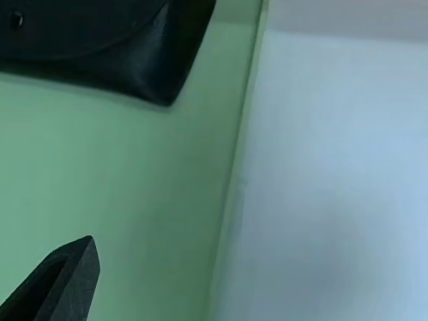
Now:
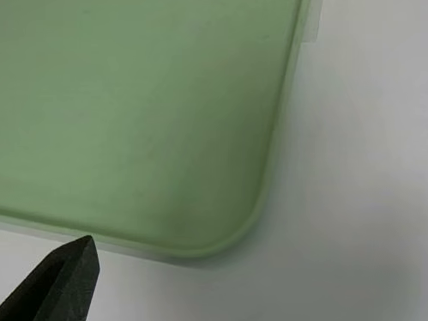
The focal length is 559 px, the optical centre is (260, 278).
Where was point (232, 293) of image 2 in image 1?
out of view
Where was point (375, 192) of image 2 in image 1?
out of view
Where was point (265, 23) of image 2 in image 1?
[193, 220]
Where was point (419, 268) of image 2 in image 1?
out of view
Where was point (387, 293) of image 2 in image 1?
out of view
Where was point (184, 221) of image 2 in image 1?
out of view
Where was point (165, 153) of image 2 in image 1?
out of view
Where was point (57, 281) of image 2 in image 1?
on the gripper
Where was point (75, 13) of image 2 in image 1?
[16, 204]
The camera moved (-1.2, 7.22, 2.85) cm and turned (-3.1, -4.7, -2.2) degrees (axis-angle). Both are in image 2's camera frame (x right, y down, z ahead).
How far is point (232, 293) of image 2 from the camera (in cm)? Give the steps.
Same point in image 1: out of view, so can't triangulate
Depth by eye ≈ 24.7 cm
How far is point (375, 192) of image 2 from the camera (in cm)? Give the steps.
Same point in image 1: out of view, so can't triangulate
Depth by eye ≈ 24.0 cm
